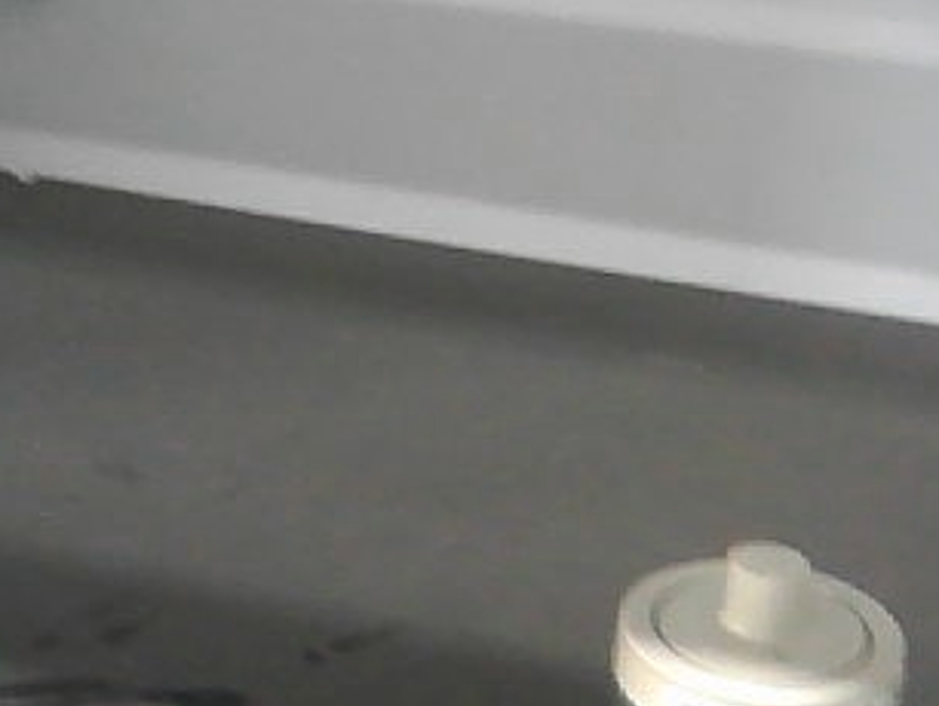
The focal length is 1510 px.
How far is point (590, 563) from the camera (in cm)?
62.5
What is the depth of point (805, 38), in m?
0.902
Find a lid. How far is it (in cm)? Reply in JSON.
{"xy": [756, 655], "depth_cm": 40.7}
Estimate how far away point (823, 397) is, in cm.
81.9
